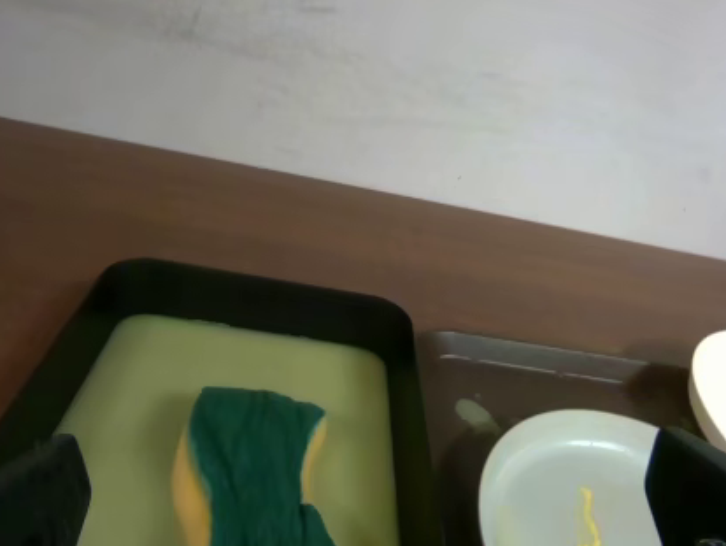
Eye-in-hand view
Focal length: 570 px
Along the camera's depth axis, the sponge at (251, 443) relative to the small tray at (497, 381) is closer.
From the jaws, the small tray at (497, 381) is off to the right as seen in the photo.
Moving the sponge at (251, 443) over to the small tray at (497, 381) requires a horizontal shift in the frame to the right.
